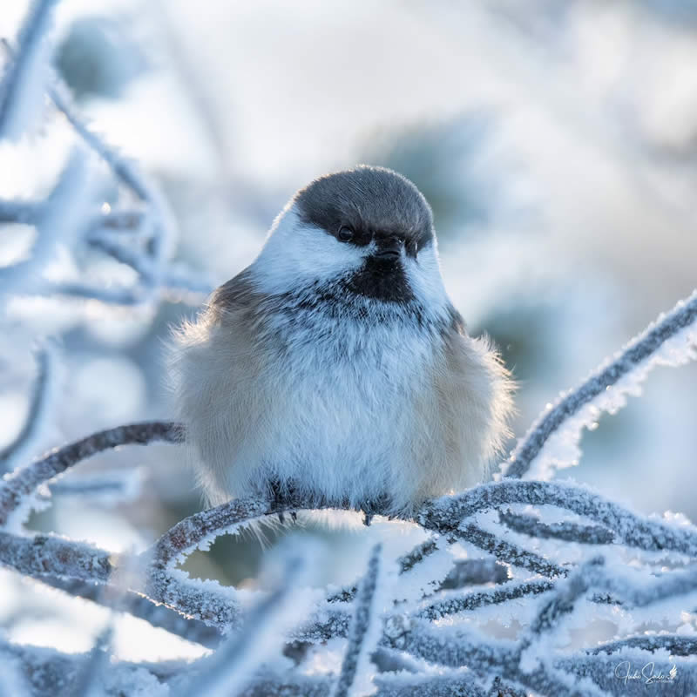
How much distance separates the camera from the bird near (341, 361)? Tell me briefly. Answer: Roughly 30.2 centimeters from the viewpoint.
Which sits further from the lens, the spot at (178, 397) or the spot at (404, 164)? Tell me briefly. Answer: Probably the spot at (404, 164).
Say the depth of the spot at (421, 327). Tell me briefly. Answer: Somewhere near 31.3 centimeters.
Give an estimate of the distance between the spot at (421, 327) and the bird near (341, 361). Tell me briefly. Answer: Just about 2.2 centimeters.
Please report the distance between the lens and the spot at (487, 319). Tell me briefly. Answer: Estimated at 36.7 centimeters.
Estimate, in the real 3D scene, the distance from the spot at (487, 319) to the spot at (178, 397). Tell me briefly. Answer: Estimated: 9.1 centimeters.
